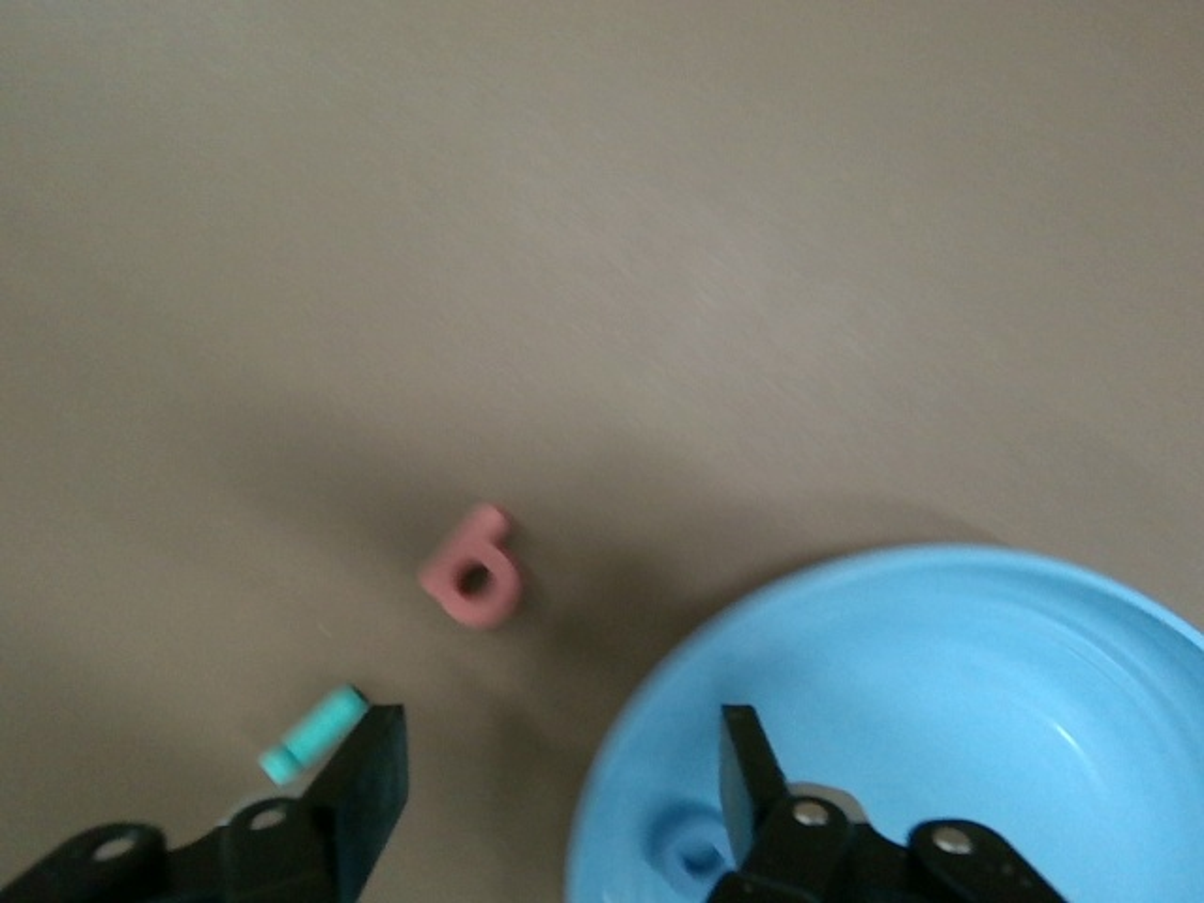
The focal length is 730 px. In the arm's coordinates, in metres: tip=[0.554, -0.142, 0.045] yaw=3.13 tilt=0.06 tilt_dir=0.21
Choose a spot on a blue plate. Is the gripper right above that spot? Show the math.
Blue plate: pixel (1009, 691)
Spot straight below the gripper: (584, 649)
Error right in the image ≈ 0.122 m
Error up in the image ≈ -0.010 m
Image right, in the arm's axes = (cos(yaw), sin(yaw)) = (cos(3.13), sin(3.13)) = (-1.000, 0.012)
Image up, in the arm's axes = (-sin(yaw), cos(yaw)) = (-0.012, -1.000)
Move = error right × image right + error up × image up = 0.122 × (-1.000, 0.012) + (-0.010) × (-0.012, -1.000) = (-0.122, 0.011) m
Goal = tip + move = (0.554, -0.142) + (-0.122, 0.011) = (0.432, -0.131) m
Length of the move = √((-0.122)² + 0.011²) = 0.122 m
Lined up (within 0.02 m)? 0.122 ≥ 0.02, so no
